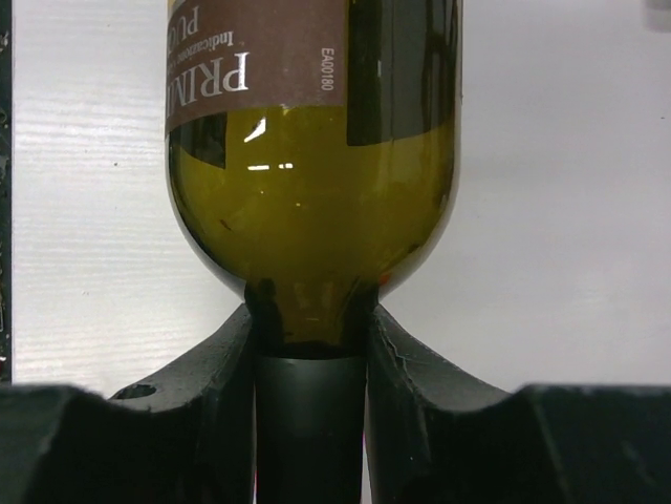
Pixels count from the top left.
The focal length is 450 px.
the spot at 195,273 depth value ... 23 cm
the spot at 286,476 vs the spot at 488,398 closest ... the spot at 488,398
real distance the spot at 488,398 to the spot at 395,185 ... 4 cm
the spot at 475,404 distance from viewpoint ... 7 cm
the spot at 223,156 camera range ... 9 cm
